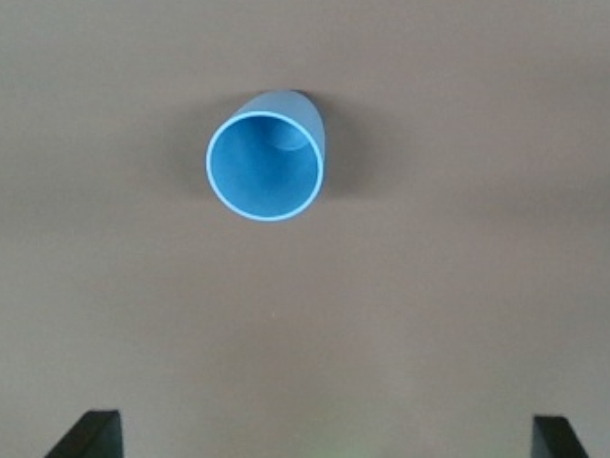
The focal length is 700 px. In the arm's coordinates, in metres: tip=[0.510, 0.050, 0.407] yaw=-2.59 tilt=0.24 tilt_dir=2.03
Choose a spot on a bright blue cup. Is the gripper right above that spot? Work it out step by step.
Bright blue cup: at (270, 149)
Where the gripper would land: (371, 76)
Error right in the image ≈ -0.080 m
Error up in the image ≈ -0.053 m
Image right, in the arm's axes = (cos(yaw), sin(yaw)) = (cos(-2.59), sin(-2.59)) = (-0.852, -0.524)
Image up, in the arm's axes = (-sin(yaw), cos(yaw)) = (0.524, -0.852)
Move = error right · image right + error up · image up = -0.080 · (-0.852, -0.524) + (-0.053) · (0.524, -0.852) = (0.040, 0.087) m
Goal = tip + move = (0.510, 0.050) + (0.040, 0.087) = (0.550, 0.137) m
Length of the move = √(0.040² + 0.087²) = 0.096 m
Lined up (within 0.02 m)? 0.096 ≥ 0.02, so no
